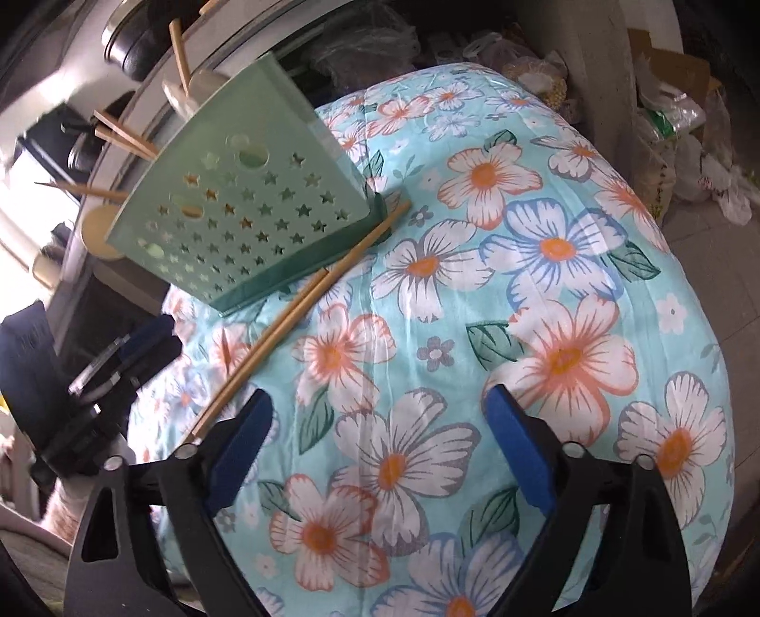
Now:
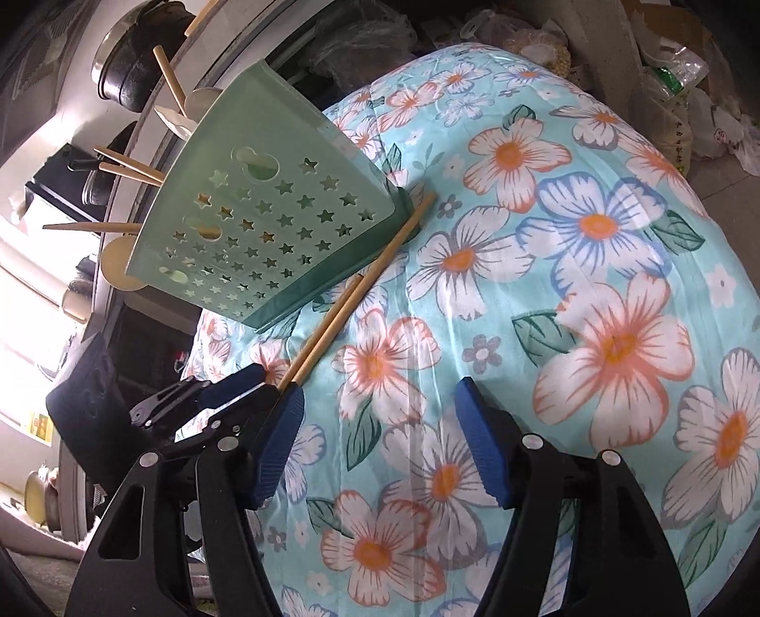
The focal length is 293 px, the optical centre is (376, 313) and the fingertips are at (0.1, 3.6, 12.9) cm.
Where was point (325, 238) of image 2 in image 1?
[300, 232]
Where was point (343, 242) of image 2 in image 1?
[316, 237]
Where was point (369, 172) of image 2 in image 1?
[351, 174]
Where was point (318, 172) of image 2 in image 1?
[303, 168]
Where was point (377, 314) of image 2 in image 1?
[341, 309]
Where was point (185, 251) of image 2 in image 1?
[165, 226]
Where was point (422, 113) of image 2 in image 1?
[410, 124]
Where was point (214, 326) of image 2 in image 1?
[181, 305]
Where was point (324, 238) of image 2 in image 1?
[299, 231]
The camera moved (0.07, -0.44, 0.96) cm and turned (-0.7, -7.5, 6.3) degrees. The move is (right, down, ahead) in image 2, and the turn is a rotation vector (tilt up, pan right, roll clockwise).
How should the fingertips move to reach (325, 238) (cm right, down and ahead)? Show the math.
Same point in image 1: (300, 232)
Lens distortion: small
Corrected for the turn = (300, 232) rotated by (0.7, 7.5, -6.3) degrees = (331, 237)
Shift in x = 331 - 325 = 6 px, too small to triangulate
Depth: about 18.5 cm
Right of the camera: about -3.4 cm
Down from the camera: about -4.9 cm
From the fingertips = (right, down, depth) - fingertips = (-3.4, -4.9, 18.5) - (0.1, 3.6, 12.9) = (-3.5, -8.5, 5.6) cm
Would the fingertips close on that exact spot? no
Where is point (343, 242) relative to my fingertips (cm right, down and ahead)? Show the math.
Same point in image 1: (316, 237)
Lens distortion: small
Corrected for the turn = (316, 237) rotated by (0.7, 7.5, -6.3) degrees = (347, 240)
Shift in x = 347 - 343 = 4 px, too small to triangulate
Depth: about 19.0 cm
Right of the camera: about -2.2 cm
Down from the camera: about -4.8 cm
From the fingertips = (right, down, depth) - fingertips = (-2.2, -4.8, 19.0) - (0.1, 3.6, 12.9) = (-2.3, -8.4, 6.1) cm
Would the fingertips close on that exact spot? no
